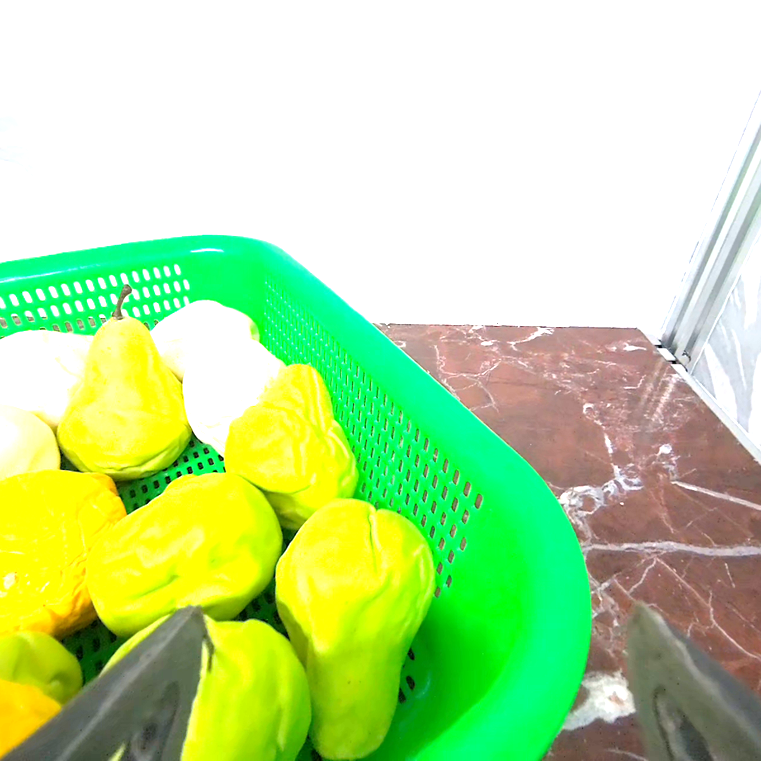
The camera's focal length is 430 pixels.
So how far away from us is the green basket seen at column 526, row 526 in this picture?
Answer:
14.2 cm.
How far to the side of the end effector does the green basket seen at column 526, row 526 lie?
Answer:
Right 3.7 cm.
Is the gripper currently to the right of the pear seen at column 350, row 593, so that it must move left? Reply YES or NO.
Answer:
YES.
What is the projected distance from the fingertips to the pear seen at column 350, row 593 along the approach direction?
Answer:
3.9 cm.
